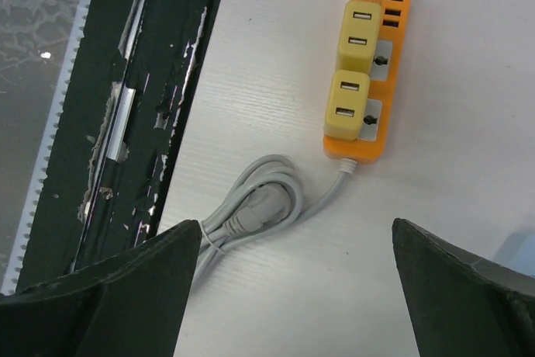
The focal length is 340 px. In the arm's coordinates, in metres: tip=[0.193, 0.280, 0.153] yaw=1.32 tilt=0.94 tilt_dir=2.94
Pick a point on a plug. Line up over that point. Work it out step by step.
Plug: at (350, 83)
Where the gripper would land: (306, 215)
Error right in the picture ≈ 0.032 m
Error up in the picture ≈ 0.091 m
Picture right, in the arm's axes = (cos(yaw), sin(yaw)) = (cos(1.32), sin(1.32)) = (0.248, 0.969)
Picture up, in the arm's axes = (-sin(yaw), cos(yaw)) = (-0.969, 0.248)
Move = error right × picture right + error up × picture up = 0.032 × (0.248, 0.969) + 0.091 × (-0.969, 0.248) = (-0.080, 0.054) m
Goal = tip + move = (0.193, 0.280) + (-0.080, 0.054) = (0.113, 0.334) m
Length of the move = √((-0.080)² + 0.054²) = 0.097 m
Already lined up (within 0.02 m)? 0.097 ≥ 0.02, so no
